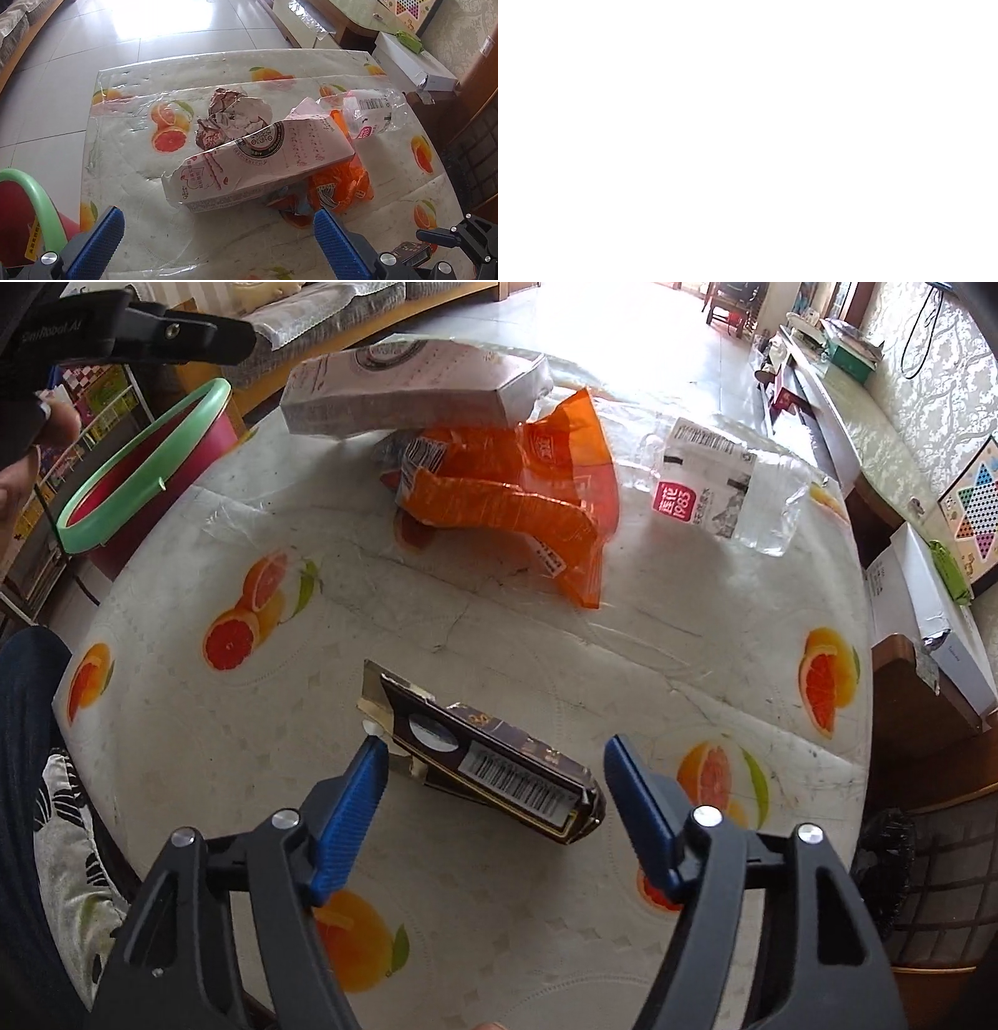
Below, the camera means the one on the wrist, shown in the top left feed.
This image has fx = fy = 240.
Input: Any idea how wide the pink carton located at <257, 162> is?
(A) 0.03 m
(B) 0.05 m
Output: B
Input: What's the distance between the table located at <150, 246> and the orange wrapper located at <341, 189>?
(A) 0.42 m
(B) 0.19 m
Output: B
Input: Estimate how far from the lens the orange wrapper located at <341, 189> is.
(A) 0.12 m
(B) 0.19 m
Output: B
